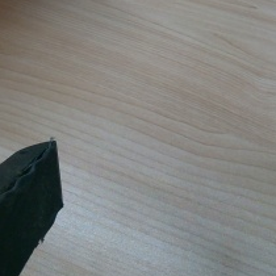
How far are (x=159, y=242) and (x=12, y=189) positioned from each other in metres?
0.10

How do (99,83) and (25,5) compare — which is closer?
(99,83)

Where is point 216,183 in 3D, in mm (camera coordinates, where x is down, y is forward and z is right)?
(26, 164, 46)

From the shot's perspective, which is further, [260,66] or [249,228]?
[260,66]

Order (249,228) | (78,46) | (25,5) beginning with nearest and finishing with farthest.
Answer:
(249,228), (78,46), (25,5)

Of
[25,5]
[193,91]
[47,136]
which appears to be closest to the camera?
[47,136]

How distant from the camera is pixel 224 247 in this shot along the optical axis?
144 millimetres

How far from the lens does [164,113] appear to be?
7.52 inches

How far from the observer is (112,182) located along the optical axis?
164 mm

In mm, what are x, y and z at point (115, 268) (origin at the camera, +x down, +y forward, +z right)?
(63, 140, -11)

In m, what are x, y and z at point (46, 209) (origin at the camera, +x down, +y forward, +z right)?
(0.020, 0.083, -0.026)

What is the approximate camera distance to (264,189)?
0.16 meters

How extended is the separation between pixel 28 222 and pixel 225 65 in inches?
7.44

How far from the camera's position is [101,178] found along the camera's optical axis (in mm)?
166

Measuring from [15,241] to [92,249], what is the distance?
0.271 ft

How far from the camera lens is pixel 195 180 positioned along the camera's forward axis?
0.542 feet

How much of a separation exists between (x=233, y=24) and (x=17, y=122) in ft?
0.63

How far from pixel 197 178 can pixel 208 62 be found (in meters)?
0.10

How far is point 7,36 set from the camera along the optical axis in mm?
230

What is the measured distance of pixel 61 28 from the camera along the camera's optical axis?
23.6cm

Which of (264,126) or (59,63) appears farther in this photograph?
(59,63)

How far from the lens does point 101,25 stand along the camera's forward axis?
0.785 feet

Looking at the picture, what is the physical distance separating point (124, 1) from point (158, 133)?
144mm
